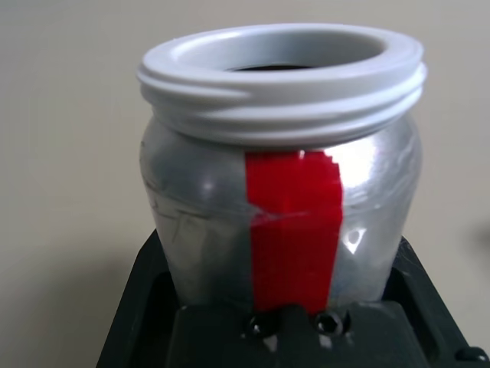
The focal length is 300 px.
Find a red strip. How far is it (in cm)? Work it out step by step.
Position in the image: (295, 187)
Endpoints: (251, 233), (339, 231)
Size in pixels = √((339 - 251)² + (233 - 231)²) = 88 px
Real size ≈ 1.7 cm
Depth = focal length × real size / size in pixels = 300 × 1.7 / 88 = 5.8 cm
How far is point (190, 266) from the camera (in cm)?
6.8
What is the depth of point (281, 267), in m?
0.059
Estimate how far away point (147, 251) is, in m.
0.090
